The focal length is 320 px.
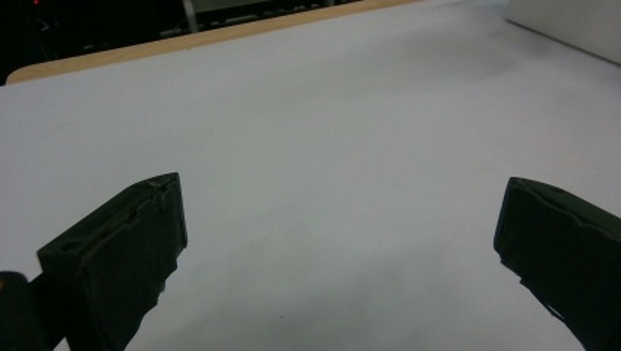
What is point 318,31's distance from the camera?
39.8cm

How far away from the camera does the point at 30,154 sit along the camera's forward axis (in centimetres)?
23.8

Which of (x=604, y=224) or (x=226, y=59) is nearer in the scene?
(x=604, y=224)

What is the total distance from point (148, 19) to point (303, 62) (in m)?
1.44

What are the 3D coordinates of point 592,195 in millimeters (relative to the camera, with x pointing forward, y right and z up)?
(204, 182, -12)

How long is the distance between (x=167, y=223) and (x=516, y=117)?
0.28 m

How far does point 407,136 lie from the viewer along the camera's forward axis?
24.8cm

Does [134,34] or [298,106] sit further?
[134,34]

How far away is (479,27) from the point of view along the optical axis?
400 millimetres

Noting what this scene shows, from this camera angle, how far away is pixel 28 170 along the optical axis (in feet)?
0.74

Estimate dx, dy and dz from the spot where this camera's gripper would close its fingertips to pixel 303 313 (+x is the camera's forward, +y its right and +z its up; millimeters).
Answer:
(40, -13, -59)

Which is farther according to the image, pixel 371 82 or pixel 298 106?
pixel 371 82

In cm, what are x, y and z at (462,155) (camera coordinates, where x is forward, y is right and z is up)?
(23.2, 11.1, 1.5)

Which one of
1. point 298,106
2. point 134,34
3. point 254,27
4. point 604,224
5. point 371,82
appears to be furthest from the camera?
point 134,34

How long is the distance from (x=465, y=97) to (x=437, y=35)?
0.14m

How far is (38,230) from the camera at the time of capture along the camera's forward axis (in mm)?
189

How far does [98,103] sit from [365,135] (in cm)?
24.1

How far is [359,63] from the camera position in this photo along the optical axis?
335mm

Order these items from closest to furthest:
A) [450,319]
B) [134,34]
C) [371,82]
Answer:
[450,319]
[371,82]
[134,34]

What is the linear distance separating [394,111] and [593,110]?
17.1 cm

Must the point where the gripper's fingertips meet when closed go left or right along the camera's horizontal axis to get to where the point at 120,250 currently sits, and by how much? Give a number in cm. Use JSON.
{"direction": "left", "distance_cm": 4.8}

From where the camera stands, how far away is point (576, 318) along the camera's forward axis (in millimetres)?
69

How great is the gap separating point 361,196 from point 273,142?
8.2 cm

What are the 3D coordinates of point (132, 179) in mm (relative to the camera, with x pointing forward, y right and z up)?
(218, -123, -2)

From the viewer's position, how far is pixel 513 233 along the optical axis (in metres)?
0.08

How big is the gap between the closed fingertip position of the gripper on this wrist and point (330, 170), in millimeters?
110

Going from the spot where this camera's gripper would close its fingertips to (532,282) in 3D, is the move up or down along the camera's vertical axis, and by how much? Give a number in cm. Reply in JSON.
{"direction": "down", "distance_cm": 1.9}
